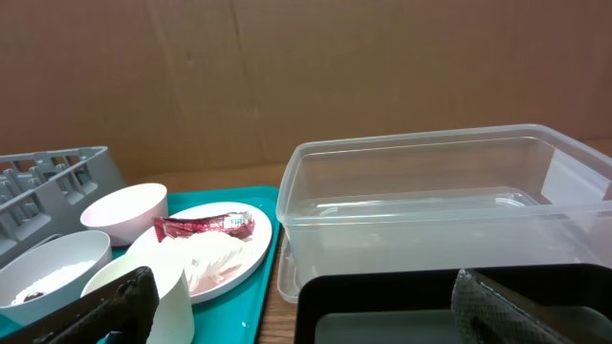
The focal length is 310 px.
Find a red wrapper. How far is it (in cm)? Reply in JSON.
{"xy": [234, 224], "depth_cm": 42.9}
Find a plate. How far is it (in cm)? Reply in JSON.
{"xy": [208, 290], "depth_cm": 32.2}
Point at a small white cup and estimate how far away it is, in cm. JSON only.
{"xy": [173, 330], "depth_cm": 25.4}
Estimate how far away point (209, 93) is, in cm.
59.2
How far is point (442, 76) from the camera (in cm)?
53.8
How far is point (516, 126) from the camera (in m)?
0.395
